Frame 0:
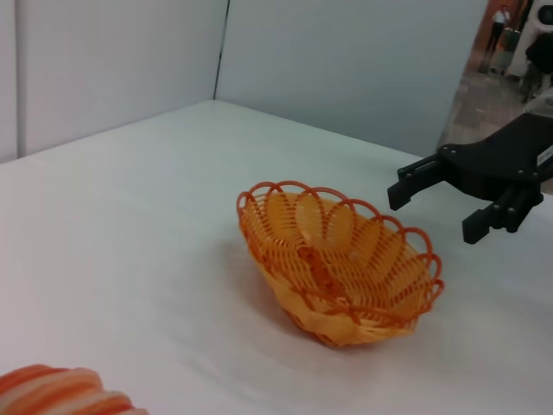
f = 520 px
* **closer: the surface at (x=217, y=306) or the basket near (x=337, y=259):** The surface at (x=217, y=306)
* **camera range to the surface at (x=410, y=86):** 0.77 m
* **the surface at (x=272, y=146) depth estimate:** 0.67 m
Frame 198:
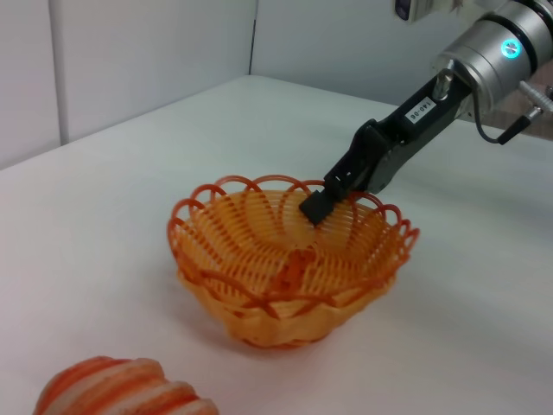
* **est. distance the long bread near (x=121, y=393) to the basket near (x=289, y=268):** 0.15 m
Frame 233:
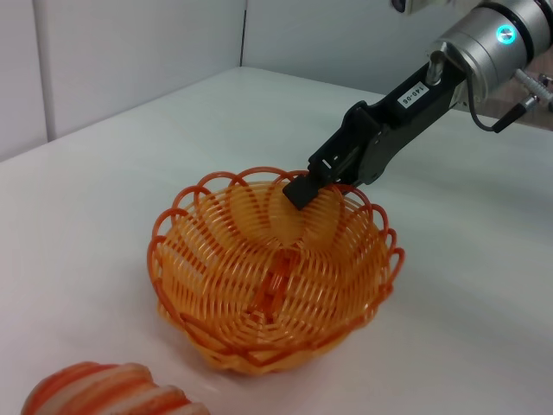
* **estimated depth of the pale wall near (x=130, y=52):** 0.55 m
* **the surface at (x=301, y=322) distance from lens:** 0.29 m
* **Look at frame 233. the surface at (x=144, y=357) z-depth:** 0.27 m
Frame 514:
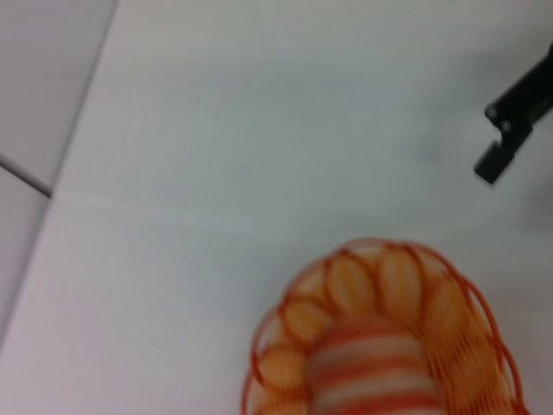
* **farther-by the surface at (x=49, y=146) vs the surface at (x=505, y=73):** 0.06 m
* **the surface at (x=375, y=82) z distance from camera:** 0.37 m
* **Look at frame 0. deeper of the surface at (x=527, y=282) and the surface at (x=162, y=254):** The surface at (x=527, y=282)
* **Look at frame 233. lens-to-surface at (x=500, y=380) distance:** 0.28 m
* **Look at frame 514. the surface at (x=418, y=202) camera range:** 0.33 m
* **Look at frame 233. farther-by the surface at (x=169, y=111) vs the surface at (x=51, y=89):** 0.12 m
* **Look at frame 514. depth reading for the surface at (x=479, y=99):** 0.34 m
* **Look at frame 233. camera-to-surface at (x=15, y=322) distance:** 0.28 m
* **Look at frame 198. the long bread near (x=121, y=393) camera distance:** 0.20 m
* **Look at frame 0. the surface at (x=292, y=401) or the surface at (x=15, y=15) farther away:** The surface at (x=15, y=15)
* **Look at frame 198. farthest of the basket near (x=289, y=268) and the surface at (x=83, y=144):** The surface at (x=83, y=144)
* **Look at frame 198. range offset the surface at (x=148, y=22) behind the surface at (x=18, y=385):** 0.31 m
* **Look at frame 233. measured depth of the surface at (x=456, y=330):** 0.31 m
